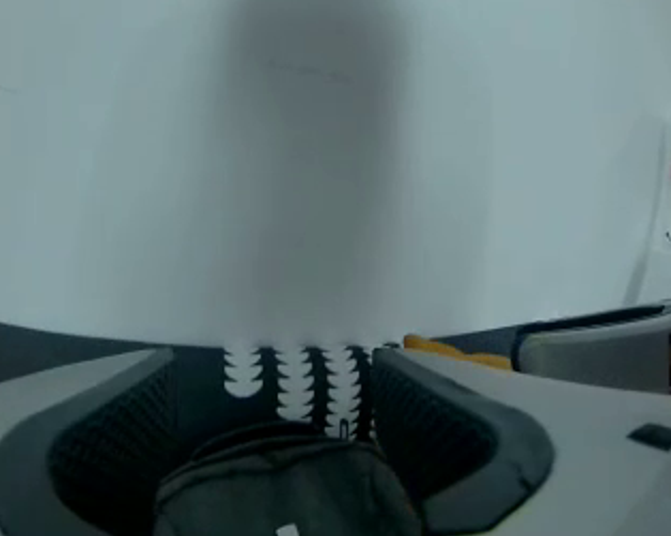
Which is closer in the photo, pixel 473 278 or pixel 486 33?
pixel 486 33

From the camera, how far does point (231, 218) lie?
366 mm

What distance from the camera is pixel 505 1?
42.0 centimetres

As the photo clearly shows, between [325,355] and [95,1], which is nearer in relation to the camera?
[95,1]

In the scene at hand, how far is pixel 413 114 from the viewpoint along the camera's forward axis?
418mm

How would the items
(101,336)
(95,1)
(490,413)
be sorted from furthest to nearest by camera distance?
(101,336), (95,1), (490,413)

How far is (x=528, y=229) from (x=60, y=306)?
2.541ft

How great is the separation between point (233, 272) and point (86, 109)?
0.851 ft

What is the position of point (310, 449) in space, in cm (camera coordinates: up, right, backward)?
(-21.3, -2.3, -36.8)

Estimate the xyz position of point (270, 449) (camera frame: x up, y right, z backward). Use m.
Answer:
(-0.213, -0.069, -0.360)

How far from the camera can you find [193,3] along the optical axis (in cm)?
25.5

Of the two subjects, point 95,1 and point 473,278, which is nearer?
point 95,1

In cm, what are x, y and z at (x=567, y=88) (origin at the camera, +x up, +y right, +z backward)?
(34.2, 50.4, -54.6)

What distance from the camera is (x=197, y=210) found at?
0.345 meters

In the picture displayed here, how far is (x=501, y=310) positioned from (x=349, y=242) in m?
0.381

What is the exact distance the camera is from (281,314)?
438 mm

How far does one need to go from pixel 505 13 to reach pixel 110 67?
0.625 meters

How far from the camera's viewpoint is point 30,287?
292 mm

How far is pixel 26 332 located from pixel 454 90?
679 mm

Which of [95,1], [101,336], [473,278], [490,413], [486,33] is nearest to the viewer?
[490,413]

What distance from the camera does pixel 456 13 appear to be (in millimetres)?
391

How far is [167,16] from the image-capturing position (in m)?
0.250

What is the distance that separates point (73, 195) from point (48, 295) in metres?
0.133
